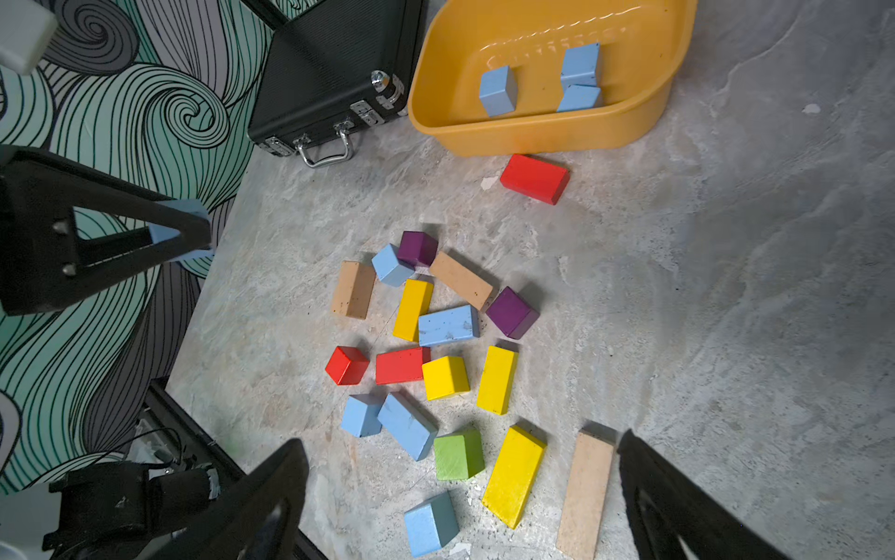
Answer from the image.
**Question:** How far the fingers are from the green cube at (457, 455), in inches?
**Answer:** 7.1 in.

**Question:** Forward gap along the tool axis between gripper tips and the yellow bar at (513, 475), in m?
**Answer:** Approximately 0.092 m.

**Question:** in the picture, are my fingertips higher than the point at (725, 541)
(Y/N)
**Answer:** Y.

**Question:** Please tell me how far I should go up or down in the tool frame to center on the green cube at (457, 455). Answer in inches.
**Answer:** Move 5.8 in down.

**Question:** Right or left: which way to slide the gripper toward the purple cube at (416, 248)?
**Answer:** That's left.

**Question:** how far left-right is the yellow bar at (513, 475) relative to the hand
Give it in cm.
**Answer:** 4.4 cm right, approximately.

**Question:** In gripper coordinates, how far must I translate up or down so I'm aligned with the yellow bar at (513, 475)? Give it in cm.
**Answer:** Move the gripper 14.9 cm down.

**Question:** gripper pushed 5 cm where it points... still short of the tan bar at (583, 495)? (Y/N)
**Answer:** Y

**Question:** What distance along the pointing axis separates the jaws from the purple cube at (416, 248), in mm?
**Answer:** 244 mm from the fingertips.

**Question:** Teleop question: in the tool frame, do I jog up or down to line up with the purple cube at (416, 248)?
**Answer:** Shift down.

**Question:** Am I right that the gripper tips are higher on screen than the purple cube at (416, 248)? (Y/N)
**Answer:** N.

